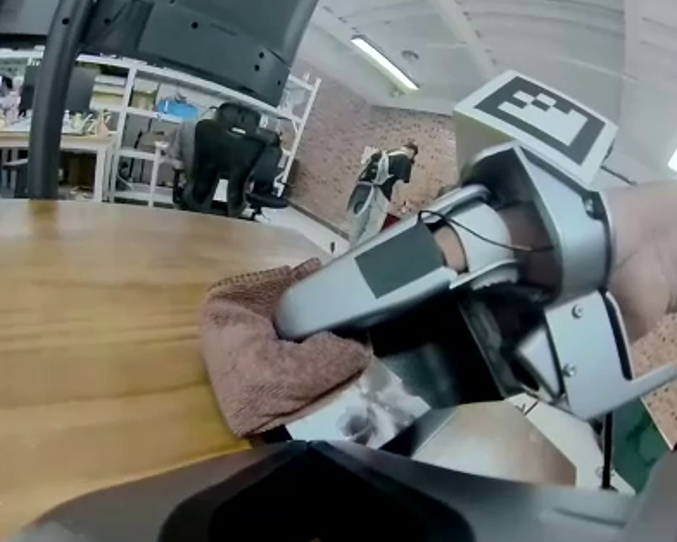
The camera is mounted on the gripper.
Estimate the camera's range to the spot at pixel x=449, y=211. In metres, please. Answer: 0.120 metres
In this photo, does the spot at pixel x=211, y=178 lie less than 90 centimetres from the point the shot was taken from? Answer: no
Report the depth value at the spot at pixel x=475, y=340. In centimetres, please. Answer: 14.0 centimetres
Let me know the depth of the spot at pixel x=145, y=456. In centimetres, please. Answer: 7.7 centimetres
